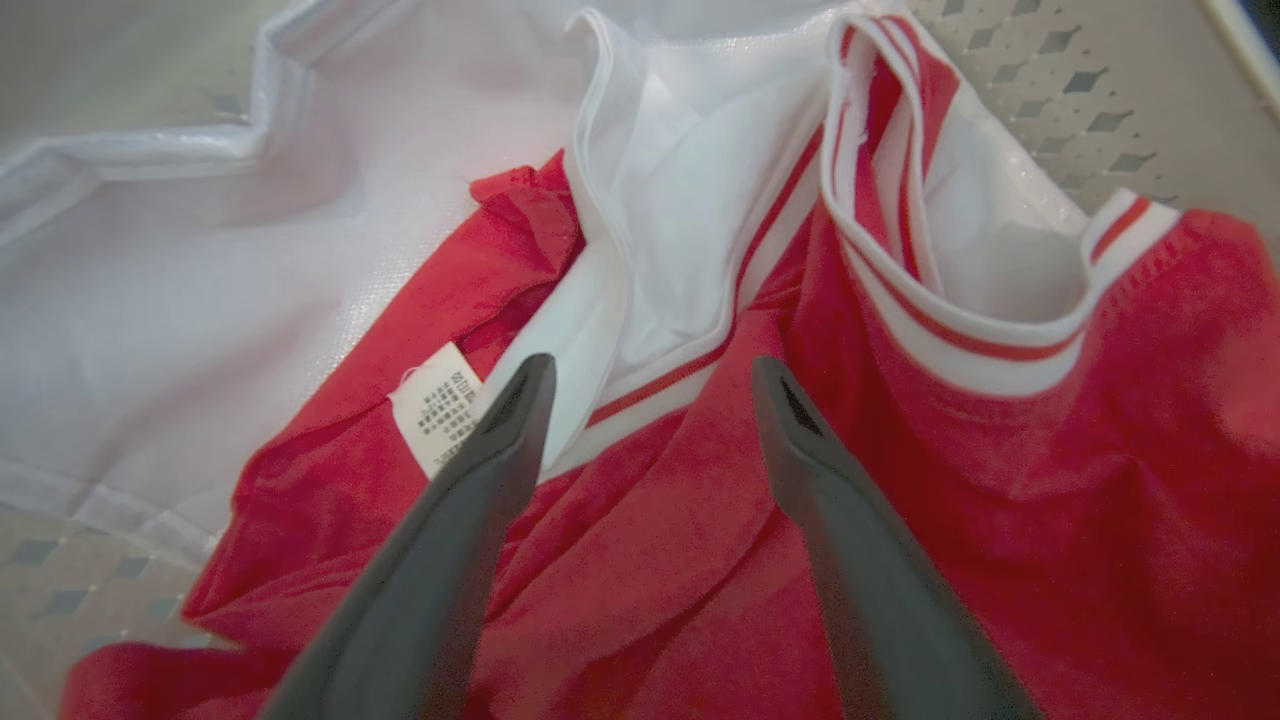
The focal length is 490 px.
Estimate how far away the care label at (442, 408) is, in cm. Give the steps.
Real size: about 2.6 cm
Edge pixels: (403, 436), (481, 381)
Size in pixels = sqrt((481 - 403)^2 + (436 - 381)^2) = 95 px
Depth = focal length * real size / size in pixels = 490 * 2.6 / 95 = 13.4 cm
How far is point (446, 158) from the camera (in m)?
0.136
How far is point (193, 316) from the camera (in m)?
0.110
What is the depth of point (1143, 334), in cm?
10.1
